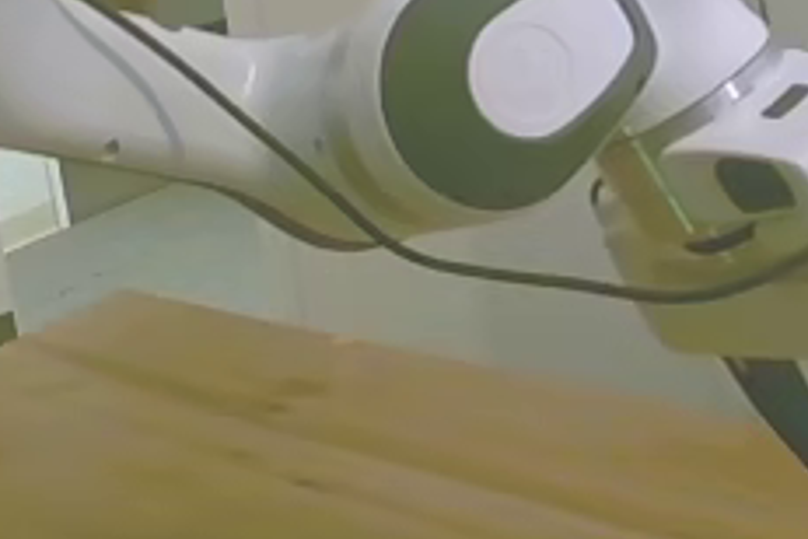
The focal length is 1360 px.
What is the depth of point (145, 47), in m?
0.535
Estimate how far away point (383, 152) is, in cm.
46.9
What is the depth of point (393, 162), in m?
0.467
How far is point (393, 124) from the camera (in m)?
0.459
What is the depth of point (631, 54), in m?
0.476
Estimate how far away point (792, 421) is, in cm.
60.6
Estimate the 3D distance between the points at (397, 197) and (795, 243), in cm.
15.9
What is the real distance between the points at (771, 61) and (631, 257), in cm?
13.4
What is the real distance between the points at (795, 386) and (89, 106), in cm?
33.3
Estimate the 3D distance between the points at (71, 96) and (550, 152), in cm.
18.1
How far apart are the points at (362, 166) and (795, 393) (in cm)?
24.9
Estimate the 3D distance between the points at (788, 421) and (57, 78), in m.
0.356
